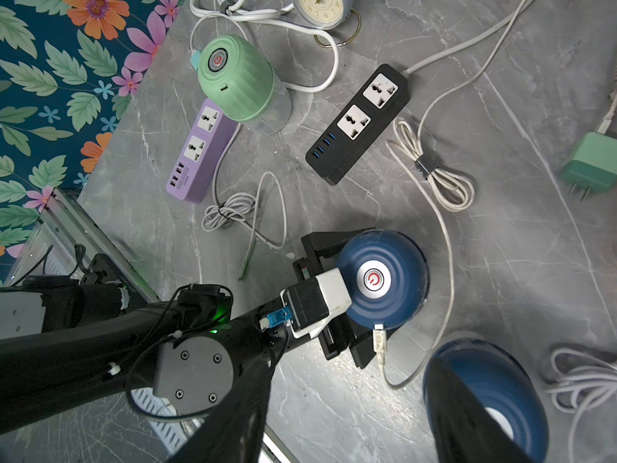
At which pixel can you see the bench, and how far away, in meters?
(520,281), 0.258 meters

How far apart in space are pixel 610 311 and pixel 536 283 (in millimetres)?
66

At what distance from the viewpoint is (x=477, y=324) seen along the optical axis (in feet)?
0.891

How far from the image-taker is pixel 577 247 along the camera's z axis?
239mm

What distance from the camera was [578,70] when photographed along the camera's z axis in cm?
25.4

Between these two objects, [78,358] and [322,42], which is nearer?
[78,358]

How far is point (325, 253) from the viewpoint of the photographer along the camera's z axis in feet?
0.939

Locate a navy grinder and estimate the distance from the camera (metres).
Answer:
(395, 305), 0.206 metres

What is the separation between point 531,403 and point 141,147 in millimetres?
671

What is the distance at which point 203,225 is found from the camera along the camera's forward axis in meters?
0.431

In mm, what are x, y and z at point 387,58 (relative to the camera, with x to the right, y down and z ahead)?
(114, -231, 353)

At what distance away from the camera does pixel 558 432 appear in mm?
231

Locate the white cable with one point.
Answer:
(378, 344)

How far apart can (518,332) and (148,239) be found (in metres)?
0.578

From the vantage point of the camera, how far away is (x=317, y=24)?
369 millimetres

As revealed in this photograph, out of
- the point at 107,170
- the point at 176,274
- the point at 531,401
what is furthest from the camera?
the point at 107,170

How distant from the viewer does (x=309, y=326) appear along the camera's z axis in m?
0.199

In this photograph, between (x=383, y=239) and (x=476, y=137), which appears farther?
(x=476, y=137)

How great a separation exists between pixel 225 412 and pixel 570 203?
0.356m

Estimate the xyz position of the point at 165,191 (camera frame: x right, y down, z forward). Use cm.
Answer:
(-25.5, -6.9, 50.6)
